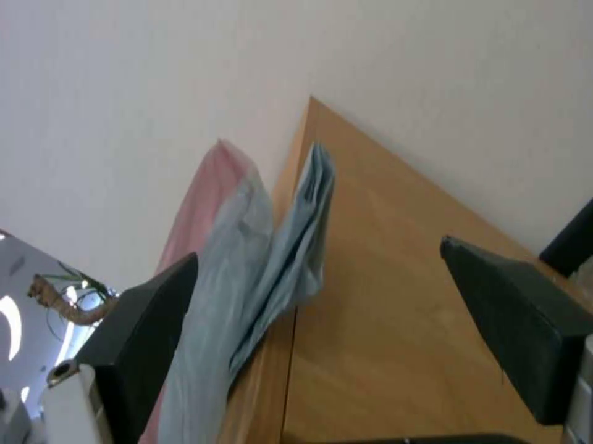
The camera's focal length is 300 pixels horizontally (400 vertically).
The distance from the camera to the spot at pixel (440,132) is 0.400 m.
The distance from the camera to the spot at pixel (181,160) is 0.440 m.
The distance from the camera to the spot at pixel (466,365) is 0.196 m.
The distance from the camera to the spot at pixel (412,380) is 0.164 m.
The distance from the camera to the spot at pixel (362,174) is 0.310 m.
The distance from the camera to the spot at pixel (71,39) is 0.384 m.
